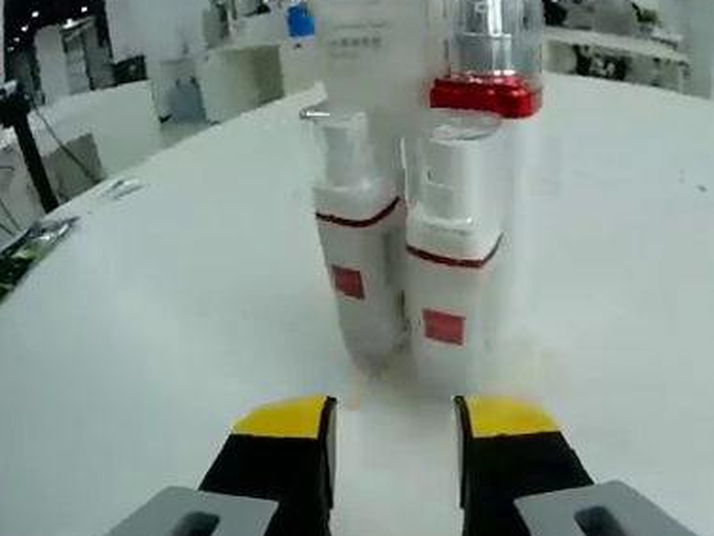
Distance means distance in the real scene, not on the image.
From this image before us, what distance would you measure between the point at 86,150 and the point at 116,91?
12.60 inches

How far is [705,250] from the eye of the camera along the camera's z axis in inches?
8.28

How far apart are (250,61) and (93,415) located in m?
3.813

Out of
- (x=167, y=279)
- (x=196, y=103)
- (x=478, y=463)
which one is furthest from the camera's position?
(x=196, y=103)

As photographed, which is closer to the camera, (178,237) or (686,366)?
(686,366)

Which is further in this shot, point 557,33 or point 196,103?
point 196,103

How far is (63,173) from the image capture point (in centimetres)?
158.2

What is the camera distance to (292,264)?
10.65 inches

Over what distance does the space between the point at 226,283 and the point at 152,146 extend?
6.412 feet

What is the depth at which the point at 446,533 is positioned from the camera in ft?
0.393

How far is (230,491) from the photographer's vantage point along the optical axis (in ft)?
0.204

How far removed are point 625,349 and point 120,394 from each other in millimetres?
268

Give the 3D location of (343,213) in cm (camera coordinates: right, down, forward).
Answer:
(-0.5, -2.0, 14.9)

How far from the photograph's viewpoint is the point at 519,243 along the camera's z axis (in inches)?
5.70

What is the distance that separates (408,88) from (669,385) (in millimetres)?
182

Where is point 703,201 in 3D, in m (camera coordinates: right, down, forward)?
(0.314, -0.051, 0.261)

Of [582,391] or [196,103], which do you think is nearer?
[582,391]

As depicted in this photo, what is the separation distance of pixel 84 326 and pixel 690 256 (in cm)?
42.9

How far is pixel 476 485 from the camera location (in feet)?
0.231

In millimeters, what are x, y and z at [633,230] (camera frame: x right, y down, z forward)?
(204, -23, 246)

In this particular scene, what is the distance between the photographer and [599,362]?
0.166 metres

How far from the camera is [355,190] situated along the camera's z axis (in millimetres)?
145

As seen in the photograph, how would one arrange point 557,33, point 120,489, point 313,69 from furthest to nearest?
point 313,69
point 557,33
point 120,489
